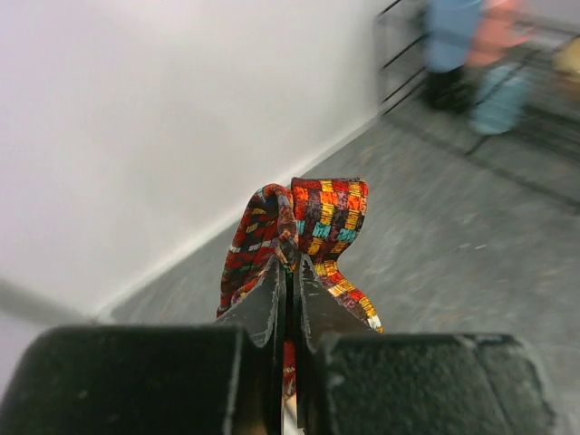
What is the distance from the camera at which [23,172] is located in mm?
465

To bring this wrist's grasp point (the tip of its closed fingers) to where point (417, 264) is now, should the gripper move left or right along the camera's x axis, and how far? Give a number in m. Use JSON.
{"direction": "right", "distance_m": 0.211}

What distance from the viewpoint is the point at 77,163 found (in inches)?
19.61

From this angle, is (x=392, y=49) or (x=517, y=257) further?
(x=392, y=49)

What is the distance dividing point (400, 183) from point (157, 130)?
1.488 ft

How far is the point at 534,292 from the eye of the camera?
0.547 metres

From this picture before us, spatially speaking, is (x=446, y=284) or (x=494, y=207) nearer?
(x=446, y=284)

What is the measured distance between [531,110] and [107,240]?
34.24 inches

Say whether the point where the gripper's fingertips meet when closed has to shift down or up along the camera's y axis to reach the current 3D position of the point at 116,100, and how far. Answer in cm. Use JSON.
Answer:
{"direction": "up", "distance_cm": 17.8}

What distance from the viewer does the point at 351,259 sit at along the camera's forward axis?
0.637 metres

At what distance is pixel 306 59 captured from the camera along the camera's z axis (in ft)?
2.010

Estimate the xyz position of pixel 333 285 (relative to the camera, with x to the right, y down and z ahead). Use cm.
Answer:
(1.6, 2.8, 14.9)

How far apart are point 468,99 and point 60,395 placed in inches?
33.04

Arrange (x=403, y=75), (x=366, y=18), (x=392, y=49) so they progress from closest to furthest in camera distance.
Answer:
1. (x=366, y=18)
2. (x=392, y=49)
3. (x=403, y=75)

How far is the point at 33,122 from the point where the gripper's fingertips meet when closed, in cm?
45.2

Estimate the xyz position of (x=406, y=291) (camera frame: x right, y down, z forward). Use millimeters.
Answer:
(184, 120, 588)

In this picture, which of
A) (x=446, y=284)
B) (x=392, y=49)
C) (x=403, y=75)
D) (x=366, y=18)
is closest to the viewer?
(x=446, y=284)

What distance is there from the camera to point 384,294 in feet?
1.946

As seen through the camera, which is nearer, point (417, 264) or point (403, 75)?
point (417, 264)

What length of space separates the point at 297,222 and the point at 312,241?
11 mm

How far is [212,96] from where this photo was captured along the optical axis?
0.554 meters

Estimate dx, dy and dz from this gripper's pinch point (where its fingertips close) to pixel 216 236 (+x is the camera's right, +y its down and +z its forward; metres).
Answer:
(-0.159, 0.016, 0.576)

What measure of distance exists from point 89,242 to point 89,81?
27.7cm

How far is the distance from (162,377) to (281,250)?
10.2 centimetres

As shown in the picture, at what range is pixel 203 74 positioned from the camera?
0.524m

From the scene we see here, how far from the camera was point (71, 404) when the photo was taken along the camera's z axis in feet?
0.101

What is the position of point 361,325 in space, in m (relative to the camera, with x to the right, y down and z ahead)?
(0.015, 0.024, 0.079)
